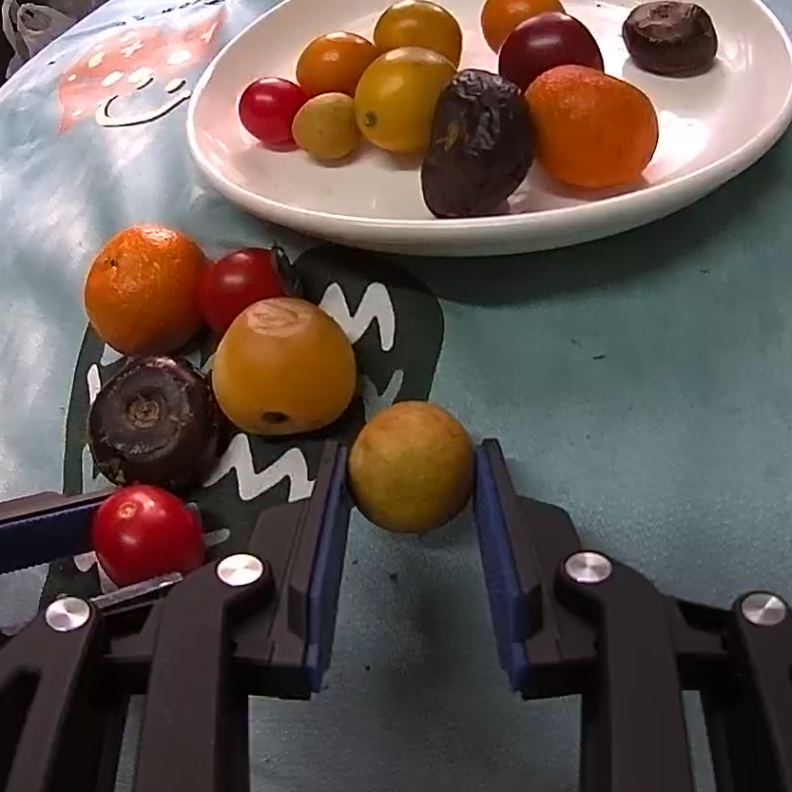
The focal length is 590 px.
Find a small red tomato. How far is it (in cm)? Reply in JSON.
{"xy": [145, 532], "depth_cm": 12.4}
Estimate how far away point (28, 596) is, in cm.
13.9
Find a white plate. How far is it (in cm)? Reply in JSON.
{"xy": [721, 117], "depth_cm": 19.0}
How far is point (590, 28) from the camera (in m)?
0.254
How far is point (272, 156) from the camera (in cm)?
22.9
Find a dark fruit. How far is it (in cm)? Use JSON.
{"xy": [478, 155], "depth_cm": 16.2}
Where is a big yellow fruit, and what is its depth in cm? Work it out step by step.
Position in the image: (282, 365)
Opposite edges: (212, 367), (356, 367)
Apparent size = 356 - 212 = 144 px
Real size ≈ 3.8 cm
Distance = focal length * real size / apparent size = 590 * 3.8 / 144 = 15.6 cm
